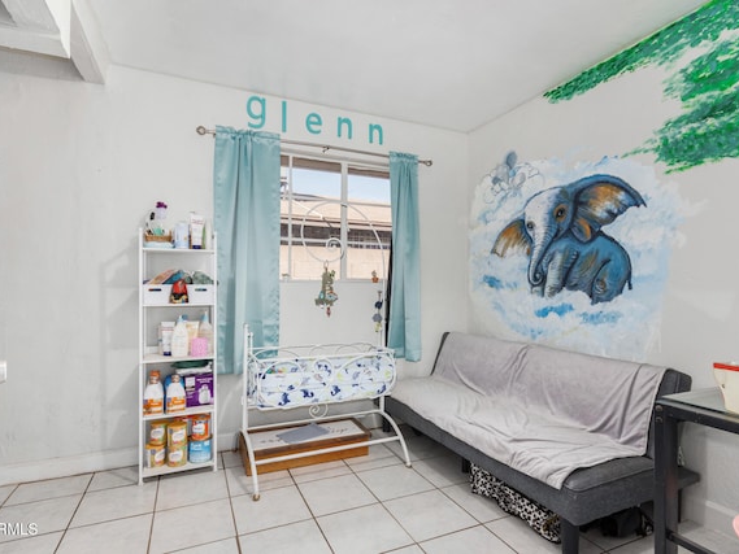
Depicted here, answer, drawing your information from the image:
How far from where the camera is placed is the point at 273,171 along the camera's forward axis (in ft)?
9.59

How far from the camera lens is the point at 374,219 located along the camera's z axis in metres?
3.39

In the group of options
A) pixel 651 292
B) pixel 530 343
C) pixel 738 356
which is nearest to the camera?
pixel 738 356

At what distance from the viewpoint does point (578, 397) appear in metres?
2.32

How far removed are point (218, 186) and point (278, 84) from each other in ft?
2.73

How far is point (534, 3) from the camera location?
2.03 m

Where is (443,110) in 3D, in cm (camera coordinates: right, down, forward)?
(59, -134, 324)

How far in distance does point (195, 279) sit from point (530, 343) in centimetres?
236

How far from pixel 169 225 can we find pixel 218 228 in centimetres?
32

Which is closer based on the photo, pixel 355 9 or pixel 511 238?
pixel 355 9

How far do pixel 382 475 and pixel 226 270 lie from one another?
1.71 metres

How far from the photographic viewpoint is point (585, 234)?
2.61 meters

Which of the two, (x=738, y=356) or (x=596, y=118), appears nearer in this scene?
(x=738, y=356)

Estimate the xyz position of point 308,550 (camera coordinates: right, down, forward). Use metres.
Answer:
(-0.28, 1.23, 1.80)

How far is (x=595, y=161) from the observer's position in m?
2.56

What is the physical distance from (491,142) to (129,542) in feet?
11.7

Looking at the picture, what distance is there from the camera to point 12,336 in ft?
7.72

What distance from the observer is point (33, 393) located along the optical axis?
2.39 m

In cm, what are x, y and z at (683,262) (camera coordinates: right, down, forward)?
(162, -7, 210)

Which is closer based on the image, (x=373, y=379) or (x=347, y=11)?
(x=347, y=11)

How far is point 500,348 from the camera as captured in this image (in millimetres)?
2967

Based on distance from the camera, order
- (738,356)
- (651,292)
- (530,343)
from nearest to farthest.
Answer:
(738,356), (651,292), (530,343)

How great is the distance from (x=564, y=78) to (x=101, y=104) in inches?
120
